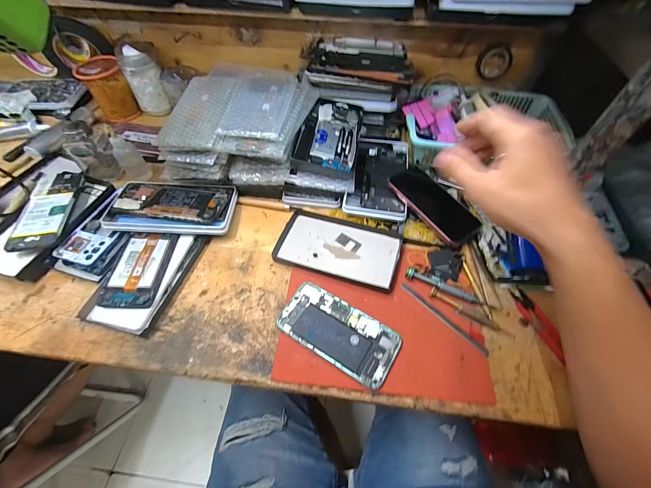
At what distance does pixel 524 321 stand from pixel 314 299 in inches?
10.84

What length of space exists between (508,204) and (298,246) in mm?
285

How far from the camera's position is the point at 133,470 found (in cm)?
85.5

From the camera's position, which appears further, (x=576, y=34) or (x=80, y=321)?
(x=576, y=34)

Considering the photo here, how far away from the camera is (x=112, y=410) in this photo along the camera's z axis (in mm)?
935

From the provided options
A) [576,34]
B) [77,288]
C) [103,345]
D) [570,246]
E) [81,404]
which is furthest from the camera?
[81,404]

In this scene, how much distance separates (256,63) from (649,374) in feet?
2.31

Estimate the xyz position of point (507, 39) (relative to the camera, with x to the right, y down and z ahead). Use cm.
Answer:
(29.7, -33.4, 48.5)

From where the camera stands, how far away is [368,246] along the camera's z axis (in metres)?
0.45

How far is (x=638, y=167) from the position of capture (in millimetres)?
600

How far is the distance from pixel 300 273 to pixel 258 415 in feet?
0.88

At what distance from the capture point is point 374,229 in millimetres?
467

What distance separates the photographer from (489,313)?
391 millimetres

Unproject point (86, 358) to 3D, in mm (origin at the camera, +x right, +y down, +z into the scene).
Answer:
(-291, 139, 361)

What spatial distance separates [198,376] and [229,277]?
5.24 inches

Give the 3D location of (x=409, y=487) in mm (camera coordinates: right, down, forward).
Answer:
(120, 349, 424)

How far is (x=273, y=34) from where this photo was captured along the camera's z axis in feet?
1.85

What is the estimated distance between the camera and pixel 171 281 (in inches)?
16.33

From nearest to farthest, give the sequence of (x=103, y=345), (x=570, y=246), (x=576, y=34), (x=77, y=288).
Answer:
(x=570, y=246) < (x=103, y=345) < (x=77, y=288) < (x=576, y=34)

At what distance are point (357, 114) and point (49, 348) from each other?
56.0cm

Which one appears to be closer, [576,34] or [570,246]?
[570,246]

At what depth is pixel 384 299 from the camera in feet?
1.32

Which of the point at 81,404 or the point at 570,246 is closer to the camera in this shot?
the point at 570,246
